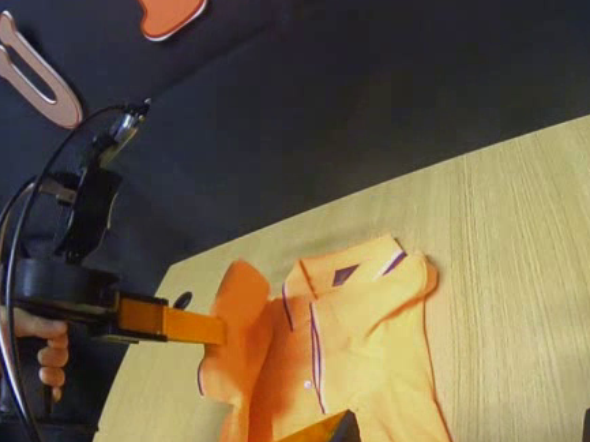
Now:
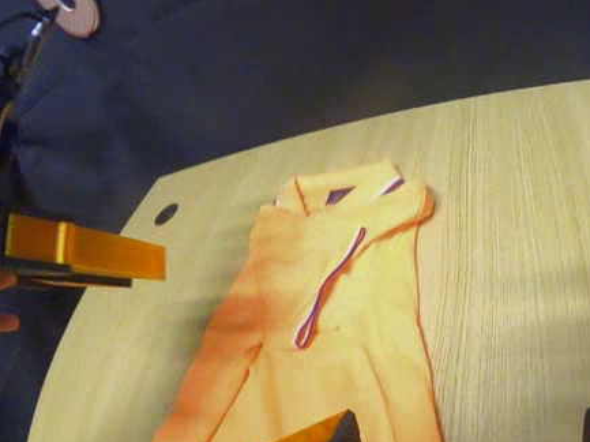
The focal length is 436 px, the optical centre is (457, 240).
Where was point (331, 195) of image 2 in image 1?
[337, 275]
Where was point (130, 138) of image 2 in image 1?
[136, 229]
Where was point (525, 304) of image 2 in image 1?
[539, 369]
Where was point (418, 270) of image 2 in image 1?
[429, 345]
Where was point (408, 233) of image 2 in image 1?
[415, 310]
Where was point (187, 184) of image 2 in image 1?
[198, 272]
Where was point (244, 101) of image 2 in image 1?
[241, 182]
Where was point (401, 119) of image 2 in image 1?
[397, 184]
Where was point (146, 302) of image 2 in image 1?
[174, 388]
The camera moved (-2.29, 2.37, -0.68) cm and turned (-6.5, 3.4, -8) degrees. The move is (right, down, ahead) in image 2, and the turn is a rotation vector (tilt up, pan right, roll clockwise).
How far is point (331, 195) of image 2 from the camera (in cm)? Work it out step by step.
Match in image 1: (337, 275)
Lens distortion: too large to triangulate
Depth by eye ≈ 51.1 cm
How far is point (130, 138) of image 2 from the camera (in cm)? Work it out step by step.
Match in image 1: (136, 229)
Lens distortion: too large to triangulate
Depth by eye ≈ 63.6 cm
